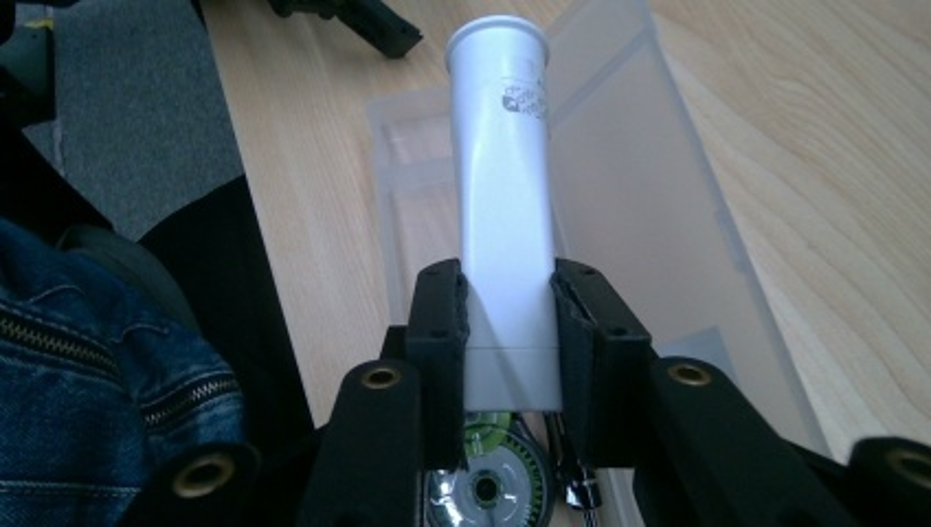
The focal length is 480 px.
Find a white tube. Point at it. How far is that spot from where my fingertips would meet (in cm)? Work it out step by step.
Where the fingertips would meet: pixel (502, 299), depth ≈ 11.2 cm
White tube: pixel (528, 380), depth ≈ 9.3 cm
Ahead = object depth - fingertip depth = 9.3 - 11.2 = -1.9 cm
Right of the fingertips ≈ 0.4 cm
Down from the fingertips ≈ 1.4 cm
Total distance = sqrt(ahead^2 + right^2 + down^2) = sqrt((-1.9)^2 + 0.4^2 + 1.4^2) = 2.4 cm
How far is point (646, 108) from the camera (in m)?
0.245
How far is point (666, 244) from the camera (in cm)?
21.8
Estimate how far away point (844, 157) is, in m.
0.227
